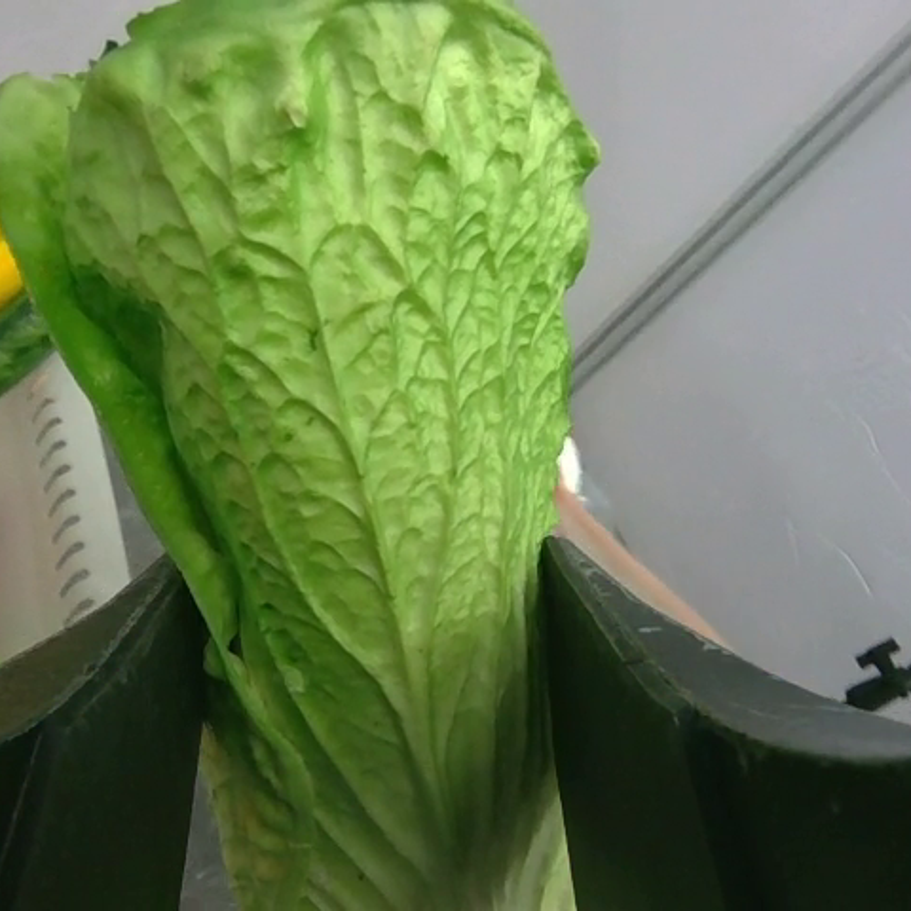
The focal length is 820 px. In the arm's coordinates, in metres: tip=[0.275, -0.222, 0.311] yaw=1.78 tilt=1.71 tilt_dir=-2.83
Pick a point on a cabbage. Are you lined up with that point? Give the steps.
Cabbage: at (297, 223)
Going straight down, the gripper lands at: (380, 560)
Error right in the image ≈ -0.049 m
Error up in the image ≈ -0.017 m (measured parallel to the ground, though from here the point appears above the landing spot)
Image right, in the arm's axes = (cos(yaw), sin(yaw)) = (cos(1.78), sin(1.78)) = (-0.208, 0.978)
Image up, in the arm's axes = (-sin(yaw), cos(yaw)) = (-0.978, -0.208)
Move = error right · image right + error up · image up = -0.049 · (-0.208, 0.978) + (-0.017) · (-0.978, -0.208) = (0.027, -0.044) m
New position = tip + move = (0.275, -0.222) + (0.027, -0.044) = (0.302, -0.266) m
Length of the move = √(0.027² + (-0.044)²) = 0.052 m
Lined up (within 0.02 m)? 0.052 ≥ 0.02, so no
